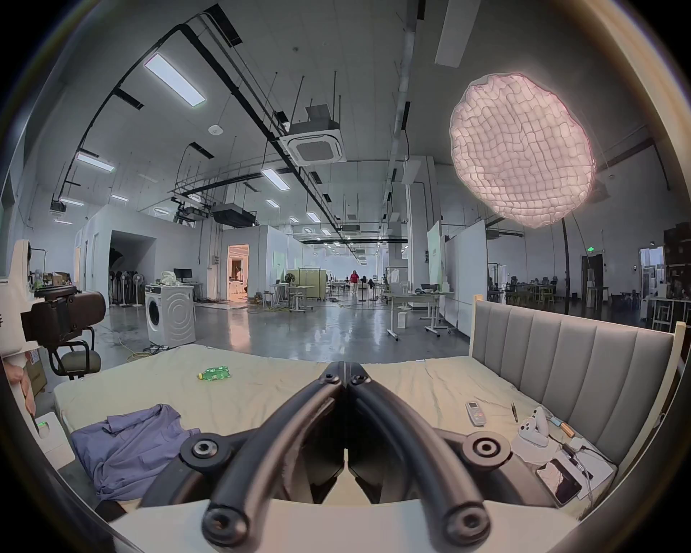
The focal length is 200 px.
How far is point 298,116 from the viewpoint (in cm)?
418.9

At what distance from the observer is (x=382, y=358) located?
2411 millimetres

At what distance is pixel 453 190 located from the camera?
6.347 metres

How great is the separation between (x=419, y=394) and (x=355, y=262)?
6.730 metres

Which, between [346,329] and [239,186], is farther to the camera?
[239,186]

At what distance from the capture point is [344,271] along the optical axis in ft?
24.191

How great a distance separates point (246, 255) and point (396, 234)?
5.685 m

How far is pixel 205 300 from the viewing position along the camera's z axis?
251.80 inches

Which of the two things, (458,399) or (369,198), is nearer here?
(458,399)

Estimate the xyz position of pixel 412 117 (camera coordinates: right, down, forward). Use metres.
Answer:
(1.705, -4.072, 4.034)

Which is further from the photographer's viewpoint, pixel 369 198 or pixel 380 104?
pixel 369 198

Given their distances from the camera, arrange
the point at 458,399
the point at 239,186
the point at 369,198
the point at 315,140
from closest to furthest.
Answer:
the point at 458,399, the point at 315,140, the point at 239,186, the point at 369,198

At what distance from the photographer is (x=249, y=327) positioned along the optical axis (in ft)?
12.722

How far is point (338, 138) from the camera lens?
2.872m

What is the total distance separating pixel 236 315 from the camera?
4828mm

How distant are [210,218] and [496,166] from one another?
8.565m

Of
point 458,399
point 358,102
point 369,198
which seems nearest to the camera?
point 458,399

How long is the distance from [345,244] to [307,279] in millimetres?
1890

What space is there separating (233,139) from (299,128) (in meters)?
3.428

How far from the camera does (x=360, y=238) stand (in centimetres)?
763.3

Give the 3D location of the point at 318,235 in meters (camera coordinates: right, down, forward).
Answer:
(-1.069, -1.598, 7.809)

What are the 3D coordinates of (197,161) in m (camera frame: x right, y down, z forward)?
(-5.177, -3.997, 5.131)

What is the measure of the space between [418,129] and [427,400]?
6.155 m
